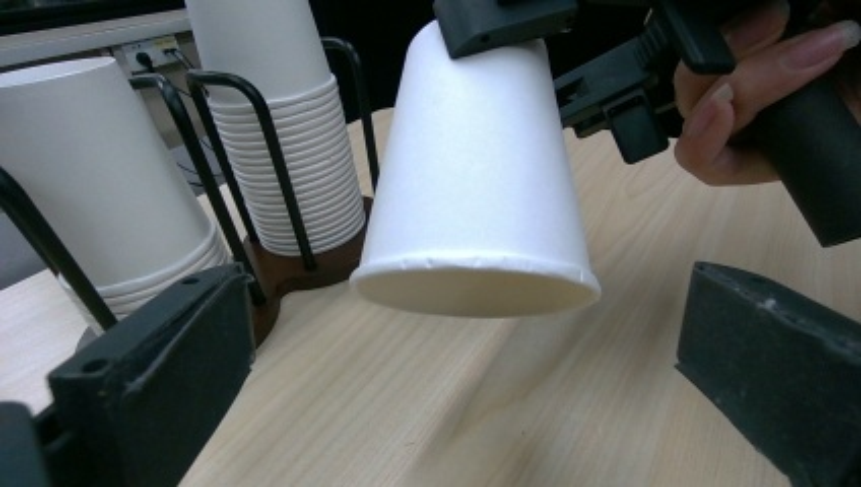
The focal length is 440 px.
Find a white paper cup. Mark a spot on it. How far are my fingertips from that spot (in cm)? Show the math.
Where the fingertips would meet: pixel (468, 272), depth ≈ 11.4 cm
White paper cup: pixel (474, 252), depth ≈ 11.0 cm
Forward = object depth - fingertip depth = 11.0 - 11.4 = -0.4 cm
Right of the fingertips ≈ 0.1 cm
Down from the fingertips ≈ -0.5 cm
Distance = √(forward² + right² + down²) = √((-0.4)² + 0.1² + (-0.5)²) = 0.6 cm
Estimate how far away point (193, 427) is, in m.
0.065
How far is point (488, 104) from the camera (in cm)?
12.7
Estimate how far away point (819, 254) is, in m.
0.257
